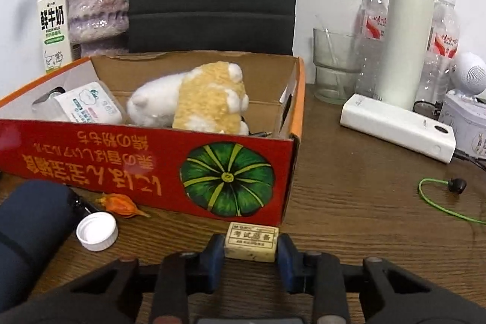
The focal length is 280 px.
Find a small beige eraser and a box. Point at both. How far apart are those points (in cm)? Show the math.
Small beige eraser: pixel (251, 240), depth: about 13.1 cm
Box: pixel (137, 166), depth: about 17.5 cm
Offset across the image: about 8.4 cm
Depth offset = 17.5 - 13.1 = 4.4 cm
Straight-line distance = sqrt(offset across the image^2 + depth offset^2) = sqrt(8.4^2 + 4.4^2) = 9.5 cm
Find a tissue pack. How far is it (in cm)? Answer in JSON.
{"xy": [88, 108], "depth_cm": 24.5}
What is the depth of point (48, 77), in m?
0.287
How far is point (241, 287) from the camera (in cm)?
15.3
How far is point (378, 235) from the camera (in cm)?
18.9
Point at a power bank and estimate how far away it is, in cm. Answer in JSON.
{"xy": [396, 126], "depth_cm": 29.2}
